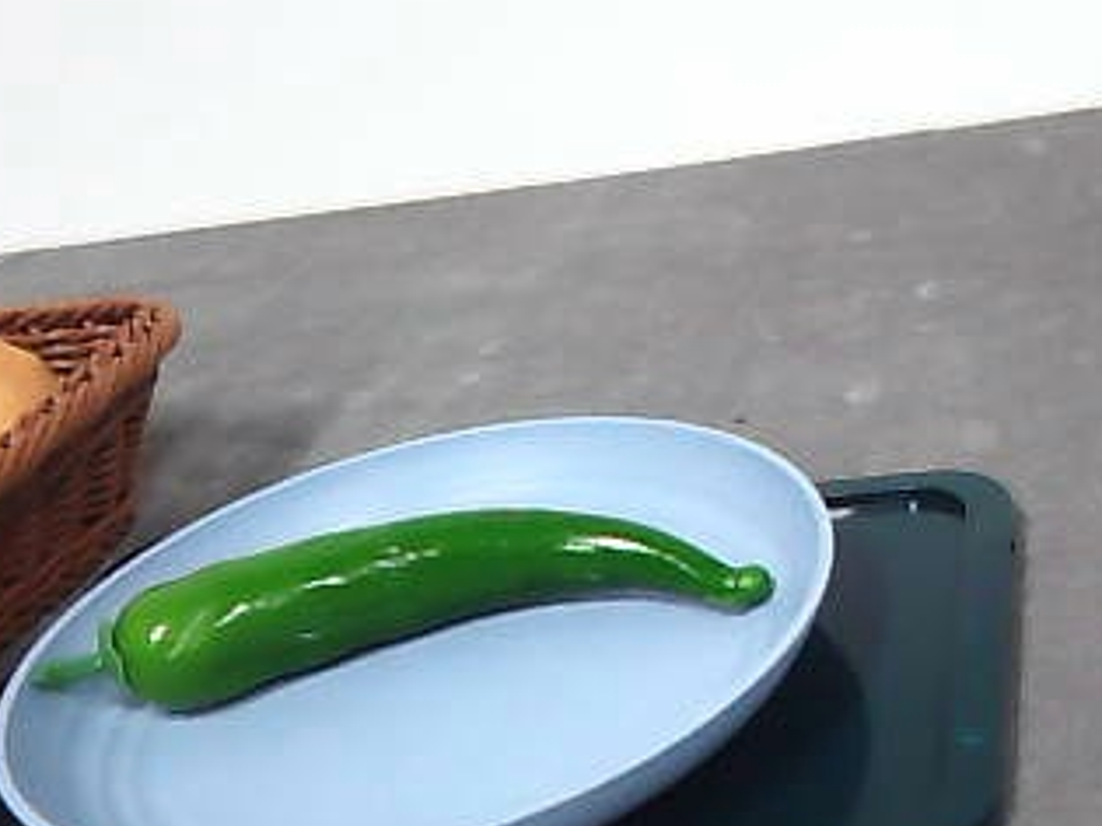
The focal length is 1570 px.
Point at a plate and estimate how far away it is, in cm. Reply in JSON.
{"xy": [425, 764], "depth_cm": 36.5}
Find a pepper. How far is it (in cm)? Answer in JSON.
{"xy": [246, 624], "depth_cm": 38.6}
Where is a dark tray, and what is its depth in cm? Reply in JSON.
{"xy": [865, 775], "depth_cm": 33.8}
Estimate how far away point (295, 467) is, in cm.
54.0
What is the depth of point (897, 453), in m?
0.470
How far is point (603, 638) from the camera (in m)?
0.397
